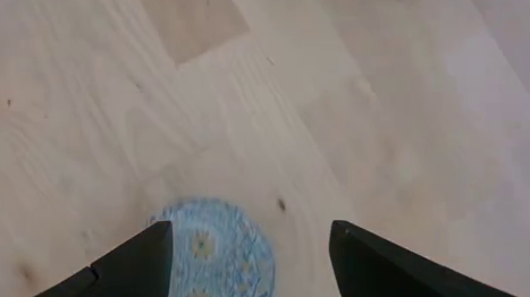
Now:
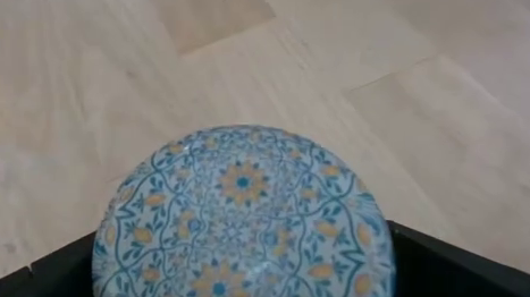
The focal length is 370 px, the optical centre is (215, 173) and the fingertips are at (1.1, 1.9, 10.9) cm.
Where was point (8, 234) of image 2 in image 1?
[79, 224]
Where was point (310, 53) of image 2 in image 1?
[274, 71]
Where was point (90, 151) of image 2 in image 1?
[123, 159]
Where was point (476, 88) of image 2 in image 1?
[377, 108]
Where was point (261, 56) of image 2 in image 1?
[239, 71]
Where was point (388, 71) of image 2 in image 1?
[326, 91]
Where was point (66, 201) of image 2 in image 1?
[115, 199]
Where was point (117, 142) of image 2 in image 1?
[142, 151]
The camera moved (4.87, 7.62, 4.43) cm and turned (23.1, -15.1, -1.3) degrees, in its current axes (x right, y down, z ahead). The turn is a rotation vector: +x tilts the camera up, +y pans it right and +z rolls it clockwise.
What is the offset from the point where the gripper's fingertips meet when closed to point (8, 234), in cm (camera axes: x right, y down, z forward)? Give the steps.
Same point in image 1: (79, 224)
Lens distortion: small
Without the rotation = (79, 224) rotated by (-23.1, 15.1, 1.3) degrees = (169, 384)
Shift in x = 169 - 8 = 161 px
Pixels from centre = 169 - 215 = -46 px
Depth = (focal length × move right - pixels from centre × move ahead) / shift = (370 × 4.87 - (-46) × 4.43) / 161 = (1801.9 - (-203.78)) / 161 = 2005.68 / 161 = 12.5 cm
Right of the camera = (x - centre x) × depth / focal length = (8 - 215) × 12.5 / 370 = -7.0 cm
Down from the camera = (y - centre y) × depth / focal length = (234 - 173) × 12.5 / 370 = 2.1 cm
Offset = (right, down, depth) - fingertips = (-7.0, 2.1, 12.5) - (1.1, 1.9, 10.9) = (-8.1, 0.2, 1.6) cm
If I closed now, would that point be between the fingertips? no
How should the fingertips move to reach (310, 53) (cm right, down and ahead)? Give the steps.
Same point in image 1: (274, 71)
Lens distortion: small
Without the rotation = (274, 71) rotated by (-23.1, 15.1, 1.3) degrees = (380, 224)
Shift in y = 224 - 53 = 171 px
Pixels from centre = 224 - 173 = 51 px
Depth = (focal length × move down - pixels from centre × move ahead) / shift = (370 × 7.62 - 51 × 4.43) / 171 = (2819.4 - 225.93) / 171 = 2593.47 / 171 = 15.2 cm
Right of the camera = (x - centre x) × depth / focal length = (310 - 215) × 15.2 / 370 = 3.9 cm
Down from the camera = (y - centre y) × depth / focal length = (53 - 173) × 15.2 / 370 = -4.9 cm
Offset = (right, down, depth) - fingertips = (3.9, -4.9, 15.2) - (1.1, 1.9, 10.9) = (2.8, -6.8, 4.3) cm
If I closed now, would that point be between the fingertips? no
